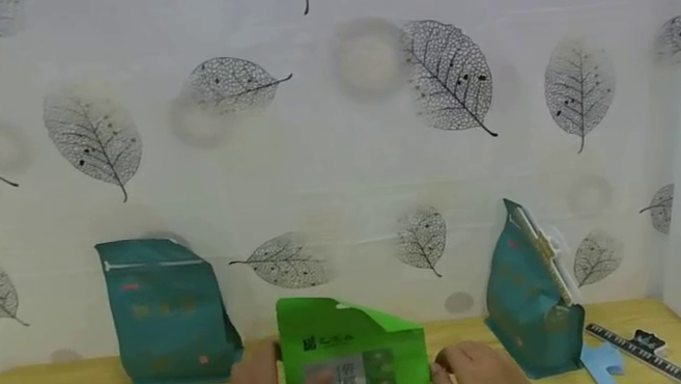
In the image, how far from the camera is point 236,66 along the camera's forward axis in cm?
55.8

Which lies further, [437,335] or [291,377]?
[437,335]

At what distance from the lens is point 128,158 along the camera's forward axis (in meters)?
0.599

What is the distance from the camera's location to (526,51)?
0.572 meters

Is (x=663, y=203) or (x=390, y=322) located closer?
(x=390, y=322)

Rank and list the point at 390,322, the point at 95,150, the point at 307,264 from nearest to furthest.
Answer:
the point at 390,322 < the point at 95,150 < the point at 307,264

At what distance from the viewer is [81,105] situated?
57.1 centimetres

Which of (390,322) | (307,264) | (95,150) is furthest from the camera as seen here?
(307,264)

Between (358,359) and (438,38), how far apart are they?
15.74 inches

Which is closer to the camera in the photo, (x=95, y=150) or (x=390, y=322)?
(x=390, y=322)

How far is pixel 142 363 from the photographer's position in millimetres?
633

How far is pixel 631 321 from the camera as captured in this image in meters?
0.675

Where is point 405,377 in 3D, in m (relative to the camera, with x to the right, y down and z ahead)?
(0.068, 0.214, 0.500)

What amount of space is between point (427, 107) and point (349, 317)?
0.286m

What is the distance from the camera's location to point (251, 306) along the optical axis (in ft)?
2.275

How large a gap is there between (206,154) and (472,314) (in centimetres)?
46.0

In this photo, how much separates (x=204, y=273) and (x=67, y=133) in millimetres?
239

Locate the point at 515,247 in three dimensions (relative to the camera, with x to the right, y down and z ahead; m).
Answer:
(0.233, 0.083, 0.636)

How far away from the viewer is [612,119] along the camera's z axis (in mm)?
618

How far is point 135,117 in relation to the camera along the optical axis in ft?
1.897

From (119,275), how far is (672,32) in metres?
0.777

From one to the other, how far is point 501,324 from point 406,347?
0.224 metres

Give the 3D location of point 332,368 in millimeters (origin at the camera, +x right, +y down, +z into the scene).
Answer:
(-8, 200, 494)
